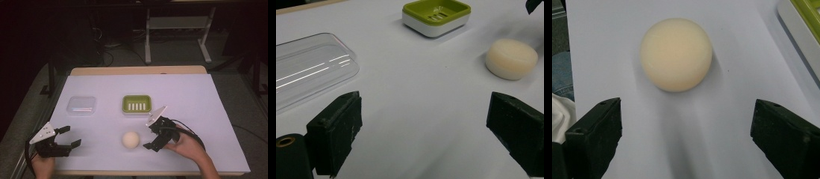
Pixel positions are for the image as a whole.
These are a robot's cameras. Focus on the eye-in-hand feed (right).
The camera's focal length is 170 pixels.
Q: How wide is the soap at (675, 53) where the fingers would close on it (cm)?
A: 6.1
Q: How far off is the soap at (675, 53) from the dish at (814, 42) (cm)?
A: 12.5
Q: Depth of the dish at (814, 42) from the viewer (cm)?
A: 15.1
